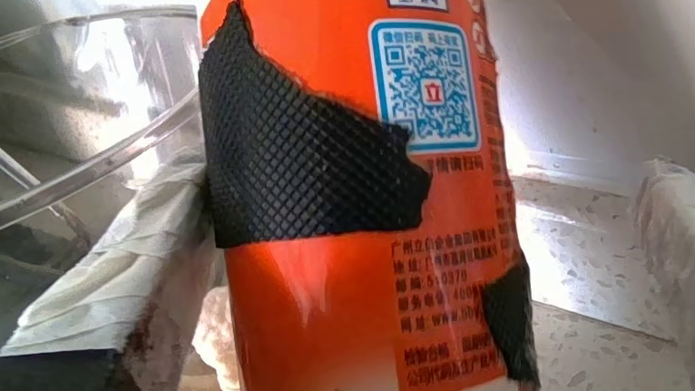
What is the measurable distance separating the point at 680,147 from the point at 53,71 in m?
0.28

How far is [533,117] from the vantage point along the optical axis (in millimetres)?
177

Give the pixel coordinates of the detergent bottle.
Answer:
(357, 201)

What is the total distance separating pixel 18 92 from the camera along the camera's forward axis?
33.1 cm

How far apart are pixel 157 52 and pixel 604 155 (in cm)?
19.5

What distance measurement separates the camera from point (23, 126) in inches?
14.44

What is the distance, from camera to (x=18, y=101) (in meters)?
0.34

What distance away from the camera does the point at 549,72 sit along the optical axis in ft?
0.54

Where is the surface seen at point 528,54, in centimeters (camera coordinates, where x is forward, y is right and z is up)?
(16.8, 5.2, 4.1)

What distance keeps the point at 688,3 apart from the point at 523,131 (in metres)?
0.06

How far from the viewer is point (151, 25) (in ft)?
0.86

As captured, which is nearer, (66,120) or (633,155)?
(633,155)

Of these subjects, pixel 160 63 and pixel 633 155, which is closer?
pixel 633 155

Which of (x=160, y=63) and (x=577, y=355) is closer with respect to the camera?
(x=577, y=355)

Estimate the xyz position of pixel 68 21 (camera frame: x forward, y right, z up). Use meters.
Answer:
(0.275, -0.128, 0.080)

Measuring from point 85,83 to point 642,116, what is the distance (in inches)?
10.26

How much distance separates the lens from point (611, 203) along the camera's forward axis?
0.578 feet

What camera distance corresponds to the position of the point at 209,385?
0.19 m
